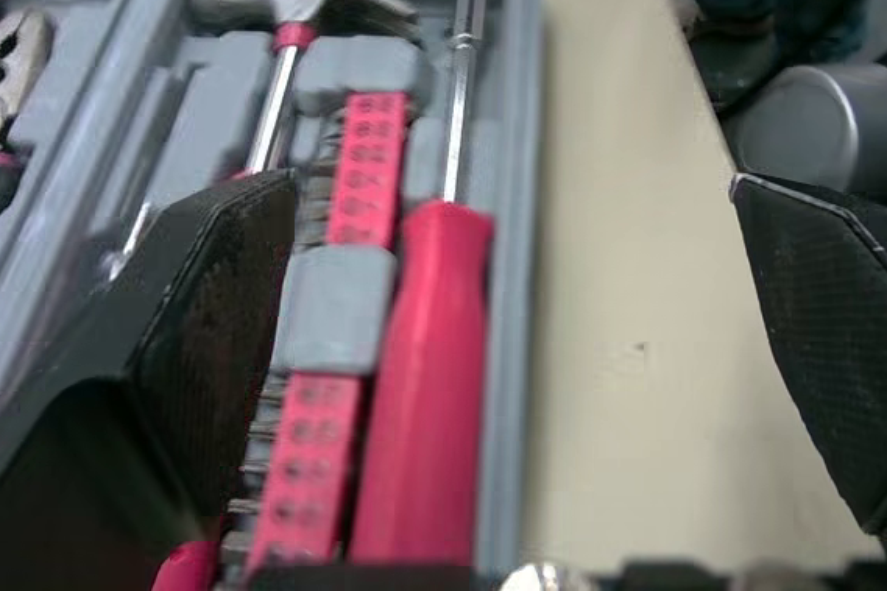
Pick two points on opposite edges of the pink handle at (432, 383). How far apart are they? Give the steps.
True size ≈ 2.3 cm
Opposite edges: (378, 380), (482, 387)
Size in pixels = √((482 - 378)² + (387 - 380)²) = 104 px
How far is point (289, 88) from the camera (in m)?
0.180
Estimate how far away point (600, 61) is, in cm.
19.2
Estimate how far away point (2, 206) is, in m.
0.165
